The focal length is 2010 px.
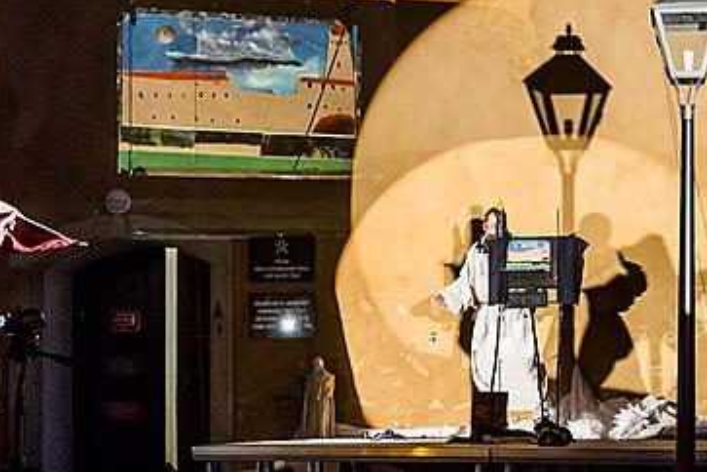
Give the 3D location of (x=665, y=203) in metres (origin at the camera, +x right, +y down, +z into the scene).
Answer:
(2.10, -0.22, 13.48)

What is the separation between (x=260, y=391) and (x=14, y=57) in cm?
309

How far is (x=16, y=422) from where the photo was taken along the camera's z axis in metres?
5.88

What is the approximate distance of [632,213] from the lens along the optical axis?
13518mm

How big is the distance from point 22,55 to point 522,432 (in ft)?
17.4

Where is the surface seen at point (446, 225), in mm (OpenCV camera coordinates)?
(647, -74, 13866)

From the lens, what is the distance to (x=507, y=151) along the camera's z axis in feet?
45.3

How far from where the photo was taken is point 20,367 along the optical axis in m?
6.12

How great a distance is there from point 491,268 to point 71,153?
358 cm

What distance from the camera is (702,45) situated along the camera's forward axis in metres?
9.54

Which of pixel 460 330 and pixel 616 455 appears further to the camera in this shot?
pixel 460 330

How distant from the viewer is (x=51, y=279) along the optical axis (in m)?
14.9

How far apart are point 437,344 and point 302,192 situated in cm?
144

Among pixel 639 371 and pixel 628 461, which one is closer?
pixel 628 461

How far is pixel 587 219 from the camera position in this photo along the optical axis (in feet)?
44.6

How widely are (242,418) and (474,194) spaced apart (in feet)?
7.53

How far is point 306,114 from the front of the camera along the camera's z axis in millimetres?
14175

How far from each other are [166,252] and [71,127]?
47.0 inches

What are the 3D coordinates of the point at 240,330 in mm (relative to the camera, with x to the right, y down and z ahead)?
(-799, 669, 14233)

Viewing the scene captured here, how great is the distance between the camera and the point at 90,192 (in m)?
14.5

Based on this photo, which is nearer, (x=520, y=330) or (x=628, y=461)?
(x=628, y=461)
